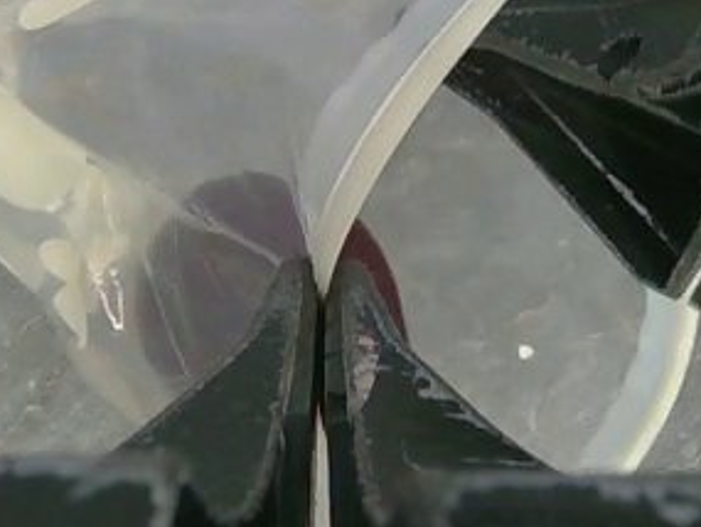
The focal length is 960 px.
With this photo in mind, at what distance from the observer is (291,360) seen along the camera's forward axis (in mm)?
103

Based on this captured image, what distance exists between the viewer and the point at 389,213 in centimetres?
43.5

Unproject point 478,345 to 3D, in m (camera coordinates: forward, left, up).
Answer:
(0.445, -0.058, -0.037)

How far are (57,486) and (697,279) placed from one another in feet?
0.499

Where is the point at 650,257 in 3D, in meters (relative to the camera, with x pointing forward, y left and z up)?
(0.189, -0.058, 0.001)

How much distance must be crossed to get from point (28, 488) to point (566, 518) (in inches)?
0.73

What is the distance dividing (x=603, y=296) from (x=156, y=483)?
45.1 cm

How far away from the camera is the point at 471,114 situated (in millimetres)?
449

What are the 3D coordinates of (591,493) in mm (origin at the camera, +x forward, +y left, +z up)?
(34, -8, -8)

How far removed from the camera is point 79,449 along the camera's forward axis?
389 mm

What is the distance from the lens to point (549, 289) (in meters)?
0.459

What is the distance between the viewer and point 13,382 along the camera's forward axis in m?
0.382

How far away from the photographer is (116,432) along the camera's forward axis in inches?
15.50

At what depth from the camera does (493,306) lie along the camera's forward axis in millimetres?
449

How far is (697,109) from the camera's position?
0.133m
